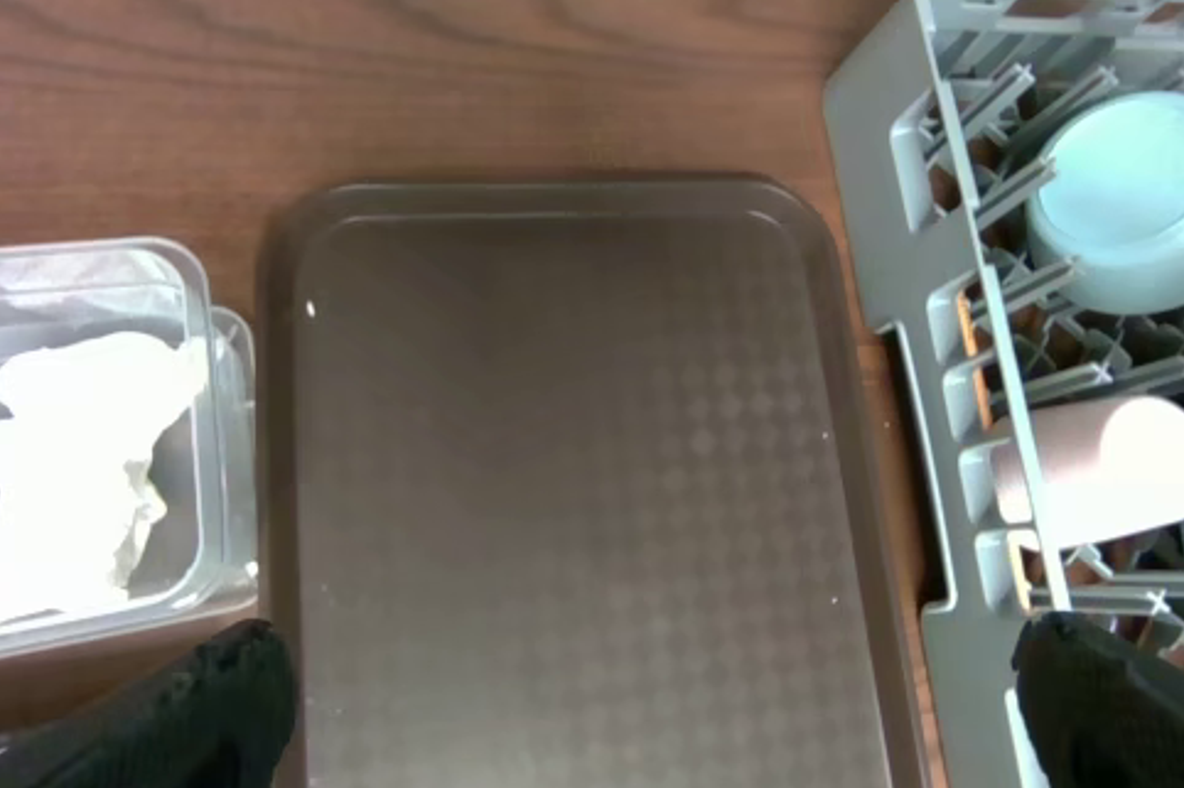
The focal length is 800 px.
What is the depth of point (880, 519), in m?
0.42
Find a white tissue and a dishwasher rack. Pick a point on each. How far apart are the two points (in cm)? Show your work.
White tissue: pixel (94, 396), depth ~ 32.7 cm
Dishwasher rack: pixel (1005, 45), depth ~ 46.1 cm
Difference across the image ~ 48.1 cm
Depth difference = 46.1 - 32.7 = 13.4 cm
Total distance = sqrt(difference across the image**2 + depth difference**2) = sqrt(48.1**2 + 13.4**2) = 49.9 cm
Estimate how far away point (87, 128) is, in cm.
38.7
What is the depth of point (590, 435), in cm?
40.4
